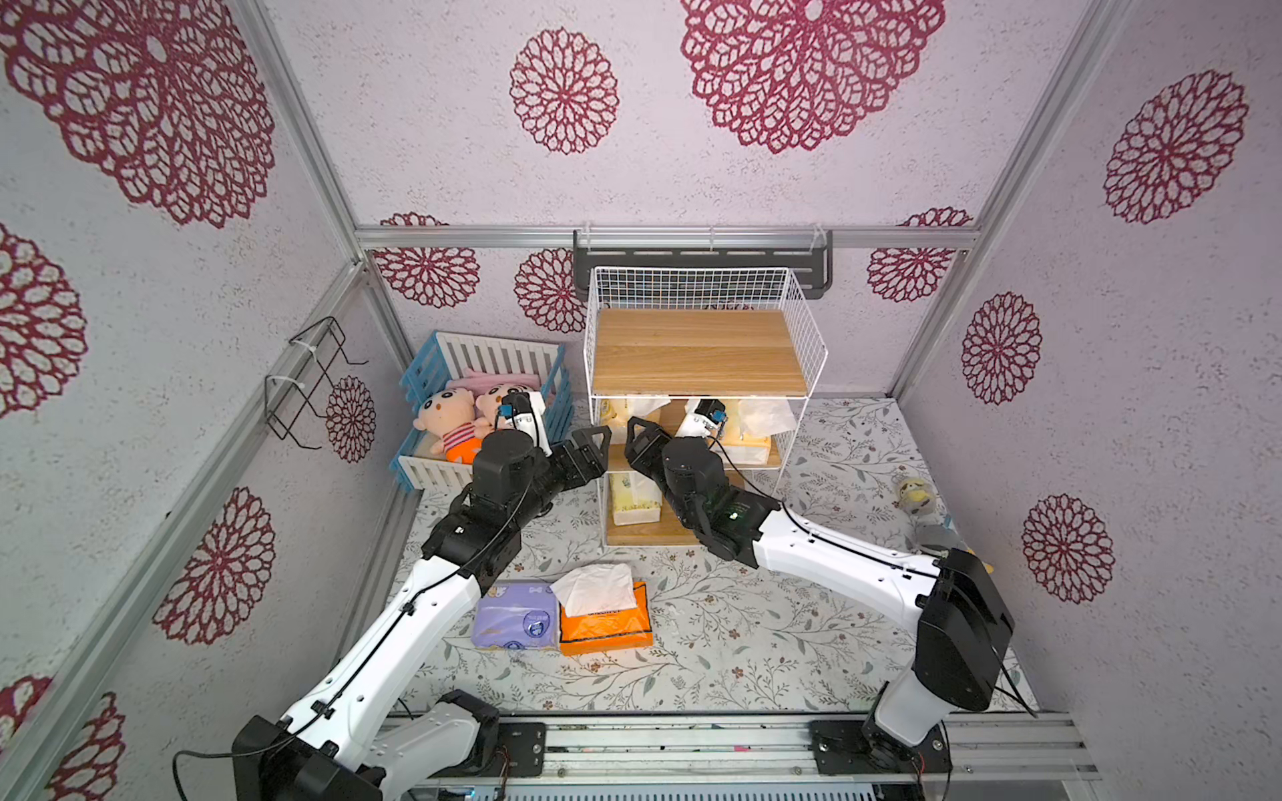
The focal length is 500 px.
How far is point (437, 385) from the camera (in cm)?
113.2
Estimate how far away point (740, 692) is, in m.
0.811
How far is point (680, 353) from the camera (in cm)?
71.8
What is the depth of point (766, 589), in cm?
92.5
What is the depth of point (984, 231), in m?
0.929
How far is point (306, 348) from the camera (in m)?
0.796
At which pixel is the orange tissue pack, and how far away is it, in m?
(604, 609), 0.820 m
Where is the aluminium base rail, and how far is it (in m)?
(443, 754), 0.588 m
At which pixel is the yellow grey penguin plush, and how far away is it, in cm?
(917, 495), 99.7 cm
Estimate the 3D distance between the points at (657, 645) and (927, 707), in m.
0.427
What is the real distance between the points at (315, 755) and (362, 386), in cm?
79.4
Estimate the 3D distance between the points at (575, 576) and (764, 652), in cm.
35.1
